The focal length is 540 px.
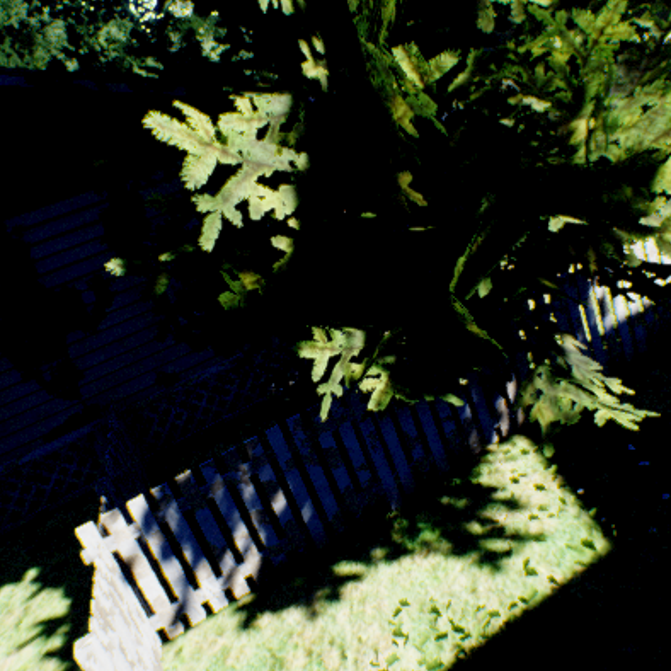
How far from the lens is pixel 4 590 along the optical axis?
24.2 feet

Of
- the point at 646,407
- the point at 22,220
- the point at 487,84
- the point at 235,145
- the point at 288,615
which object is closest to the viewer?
the point at 235,145

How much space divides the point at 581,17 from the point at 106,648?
199 inches

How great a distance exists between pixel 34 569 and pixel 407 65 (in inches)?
308

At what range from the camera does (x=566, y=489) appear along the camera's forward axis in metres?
5.29

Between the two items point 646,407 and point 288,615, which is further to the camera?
point 646,407

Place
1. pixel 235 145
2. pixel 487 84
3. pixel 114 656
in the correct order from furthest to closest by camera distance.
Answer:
pixel 487 84 → pixel 114 656 → pixel 235 145

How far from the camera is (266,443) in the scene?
857 cm

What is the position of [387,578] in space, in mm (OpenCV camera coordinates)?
(482, 2223, 5104)

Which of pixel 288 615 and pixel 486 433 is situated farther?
pixel 486 433

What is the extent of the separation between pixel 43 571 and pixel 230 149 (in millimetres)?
6594

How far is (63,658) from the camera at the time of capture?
5.73m

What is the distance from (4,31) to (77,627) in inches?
1665

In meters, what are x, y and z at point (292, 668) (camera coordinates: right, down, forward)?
(-0.35, 2.72, 4.59)

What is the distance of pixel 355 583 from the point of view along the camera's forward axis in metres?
5.20

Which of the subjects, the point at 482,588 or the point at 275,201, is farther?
the point at 482,588

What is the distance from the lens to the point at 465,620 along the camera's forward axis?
4390 mm

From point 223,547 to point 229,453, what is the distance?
0.93 m

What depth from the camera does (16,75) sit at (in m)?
7.46

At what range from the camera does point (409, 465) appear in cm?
600

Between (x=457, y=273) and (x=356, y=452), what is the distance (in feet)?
9.28

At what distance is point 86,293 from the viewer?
28.7 feet

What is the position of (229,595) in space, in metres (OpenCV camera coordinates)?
(-1.08, 2.63, 5.69)
